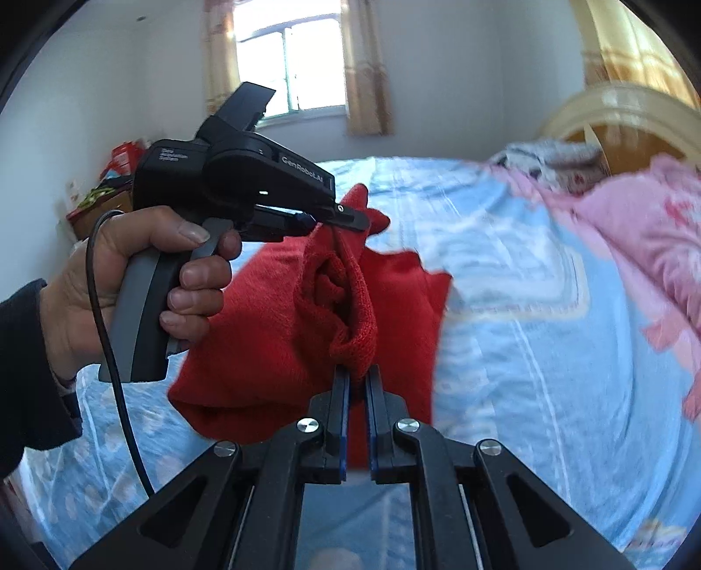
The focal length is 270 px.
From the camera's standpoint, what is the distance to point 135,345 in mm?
104

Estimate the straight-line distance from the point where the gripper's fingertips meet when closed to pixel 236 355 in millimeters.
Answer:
75

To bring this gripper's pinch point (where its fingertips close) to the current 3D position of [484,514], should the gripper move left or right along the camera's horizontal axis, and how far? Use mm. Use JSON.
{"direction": "right", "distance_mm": 32}

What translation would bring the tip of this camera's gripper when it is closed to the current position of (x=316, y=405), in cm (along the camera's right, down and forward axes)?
(-1.4, 0.0, -4.0)

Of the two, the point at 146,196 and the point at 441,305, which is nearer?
the point at 146,196

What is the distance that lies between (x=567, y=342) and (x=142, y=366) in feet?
1.07

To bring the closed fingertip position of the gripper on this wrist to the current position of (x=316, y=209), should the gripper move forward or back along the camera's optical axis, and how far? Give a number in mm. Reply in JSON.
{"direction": "forward", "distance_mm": 46}

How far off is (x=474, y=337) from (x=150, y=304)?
24.3 centimetres

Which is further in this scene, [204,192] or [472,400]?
[472,400]

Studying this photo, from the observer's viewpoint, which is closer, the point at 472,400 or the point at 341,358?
the point at 341,358

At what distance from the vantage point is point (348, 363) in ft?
0.37

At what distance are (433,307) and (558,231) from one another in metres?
0.37

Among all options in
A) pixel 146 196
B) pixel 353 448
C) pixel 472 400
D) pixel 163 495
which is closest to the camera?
pixel 163 495

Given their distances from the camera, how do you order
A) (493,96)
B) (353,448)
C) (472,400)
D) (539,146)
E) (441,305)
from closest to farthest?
1. (353,448)
2. (472,400)
3. (441,305)
4. (539,146)
5. (493,96)

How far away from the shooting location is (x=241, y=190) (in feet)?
0.43

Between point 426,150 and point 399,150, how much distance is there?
0.21m

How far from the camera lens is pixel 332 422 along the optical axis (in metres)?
0.08

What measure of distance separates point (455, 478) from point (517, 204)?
2.156 ft

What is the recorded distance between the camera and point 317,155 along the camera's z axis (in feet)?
6.38

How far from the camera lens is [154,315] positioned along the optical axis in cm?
11.2

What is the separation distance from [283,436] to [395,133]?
2148 millimetres

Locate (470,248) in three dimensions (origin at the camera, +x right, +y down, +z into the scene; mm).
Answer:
(169, -77, 354)

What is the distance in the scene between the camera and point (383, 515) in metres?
0.12

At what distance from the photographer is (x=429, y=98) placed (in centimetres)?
152.8

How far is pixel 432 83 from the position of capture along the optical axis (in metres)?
1.45

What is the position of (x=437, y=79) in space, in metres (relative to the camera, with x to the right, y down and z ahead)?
(0.635, -1.663, 1.425)

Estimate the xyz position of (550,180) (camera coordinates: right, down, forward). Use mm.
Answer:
(743, -458, 734)
